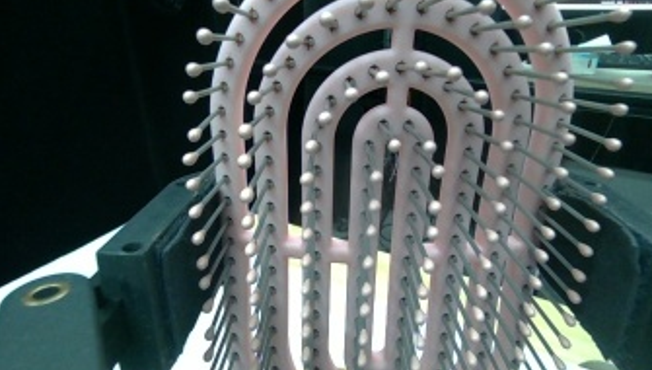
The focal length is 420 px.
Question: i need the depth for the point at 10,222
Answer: About 105.0 cm

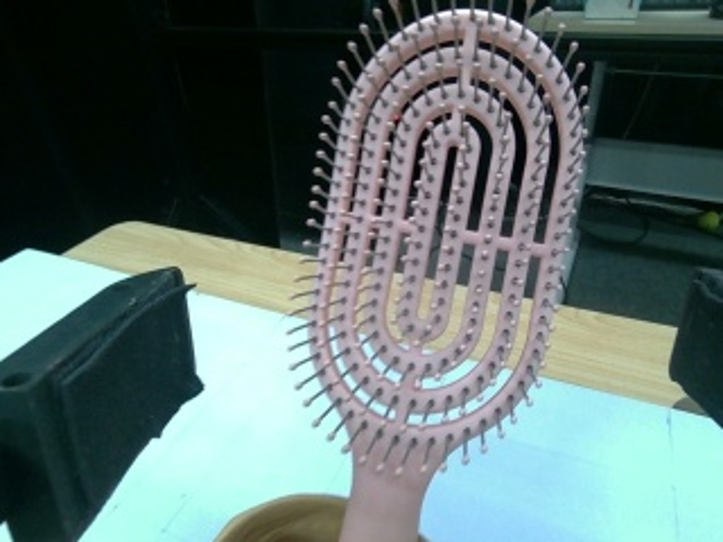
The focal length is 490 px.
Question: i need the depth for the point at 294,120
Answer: About 129.9 cm

